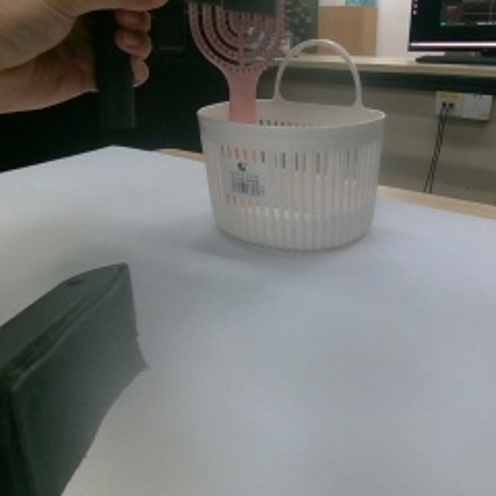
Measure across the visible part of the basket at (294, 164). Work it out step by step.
True span: about 14.1 cm
Edge pixels: (207, 161), (380, 135)
Span in pixels = sqrt((380 - 207)^2 + (161 - 135)^2) = 175 px
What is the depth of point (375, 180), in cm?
37.5
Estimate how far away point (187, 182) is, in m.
0.526
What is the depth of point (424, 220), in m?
0.426
